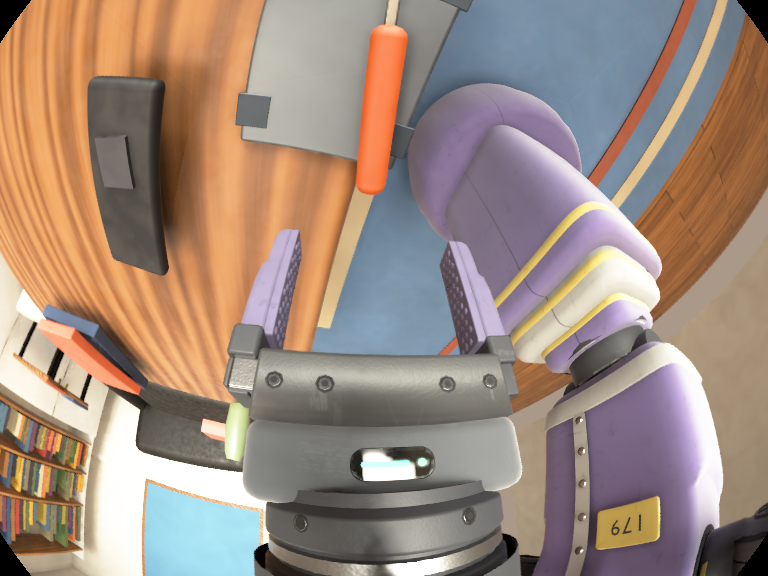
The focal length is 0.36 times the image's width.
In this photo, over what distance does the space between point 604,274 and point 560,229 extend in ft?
0.229

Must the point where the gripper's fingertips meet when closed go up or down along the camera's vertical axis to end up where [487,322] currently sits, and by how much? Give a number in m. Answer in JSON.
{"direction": "down", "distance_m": 0.032}

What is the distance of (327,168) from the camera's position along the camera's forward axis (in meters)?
0.229

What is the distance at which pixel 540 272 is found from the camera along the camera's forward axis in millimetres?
280

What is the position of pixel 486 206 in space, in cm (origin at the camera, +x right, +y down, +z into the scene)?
(16.5, -13.1, 40.8)

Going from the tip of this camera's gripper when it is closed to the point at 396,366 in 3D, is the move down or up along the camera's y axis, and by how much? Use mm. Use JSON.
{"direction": "down", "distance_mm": 40}

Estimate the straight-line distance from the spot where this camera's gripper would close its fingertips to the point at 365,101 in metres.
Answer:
0.116

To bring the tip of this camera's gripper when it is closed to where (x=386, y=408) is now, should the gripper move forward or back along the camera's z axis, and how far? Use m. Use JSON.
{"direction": "back", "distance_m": 0.067}

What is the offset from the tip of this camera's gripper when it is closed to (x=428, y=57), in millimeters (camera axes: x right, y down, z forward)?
(38, -152, 22)

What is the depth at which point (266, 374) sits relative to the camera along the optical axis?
63 millimetres

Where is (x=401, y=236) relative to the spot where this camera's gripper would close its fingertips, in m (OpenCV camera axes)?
(0.061, -0.146, 0.739)

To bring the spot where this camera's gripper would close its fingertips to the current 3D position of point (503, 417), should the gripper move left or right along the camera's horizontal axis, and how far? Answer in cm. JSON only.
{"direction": "right", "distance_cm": 3.7}

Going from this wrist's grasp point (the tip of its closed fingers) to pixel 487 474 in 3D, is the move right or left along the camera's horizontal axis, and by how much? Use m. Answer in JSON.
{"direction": "right", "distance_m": 0.029}

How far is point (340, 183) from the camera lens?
242mm

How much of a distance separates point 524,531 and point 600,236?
5.889 m

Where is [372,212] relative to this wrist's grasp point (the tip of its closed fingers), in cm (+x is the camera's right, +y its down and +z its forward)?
(-2.9, -20.5, 66.5)

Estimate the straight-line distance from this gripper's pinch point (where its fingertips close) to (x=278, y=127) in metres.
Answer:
0.151

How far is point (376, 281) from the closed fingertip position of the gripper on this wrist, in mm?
896

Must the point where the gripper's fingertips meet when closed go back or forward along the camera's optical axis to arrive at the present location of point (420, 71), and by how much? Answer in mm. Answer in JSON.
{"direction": "forward", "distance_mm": 31}

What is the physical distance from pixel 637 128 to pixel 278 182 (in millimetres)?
1058
